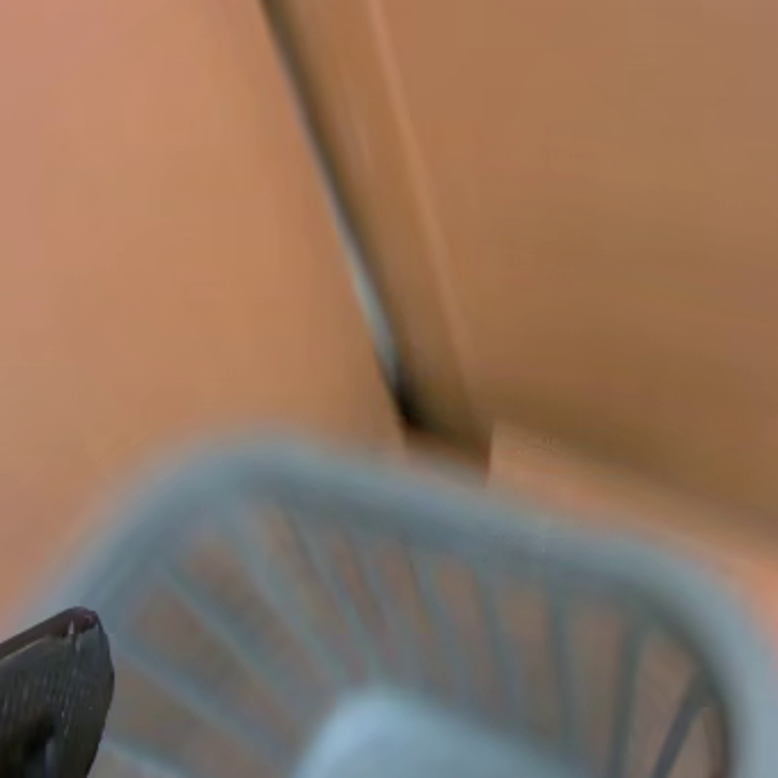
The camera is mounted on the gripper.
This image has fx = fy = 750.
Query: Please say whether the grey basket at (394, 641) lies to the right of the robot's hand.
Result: No.
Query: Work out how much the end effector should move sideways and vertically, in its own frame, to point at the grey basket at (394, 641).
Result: Left: 5.6 cm, then down: 27.4 cm.
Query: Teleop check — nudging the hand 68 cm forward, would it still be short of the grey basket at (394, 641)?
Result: No.
